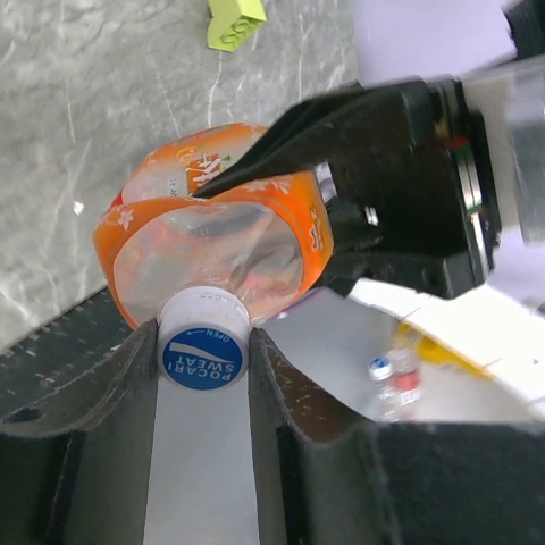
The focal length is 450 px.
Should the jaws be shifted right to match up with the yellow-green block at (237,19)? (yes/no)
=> Yes
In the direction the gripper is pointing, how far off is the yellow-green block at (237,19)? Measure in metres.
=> Ignoring sideways offset, the yellow-green block at (237,19) is ahead of the fingertips along the tool axis by 0.330 metres.
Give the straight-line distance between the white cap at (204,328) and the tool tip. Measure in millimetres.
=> The distance from the fingertips to the white cap at (204,328) is 19 millimetres.
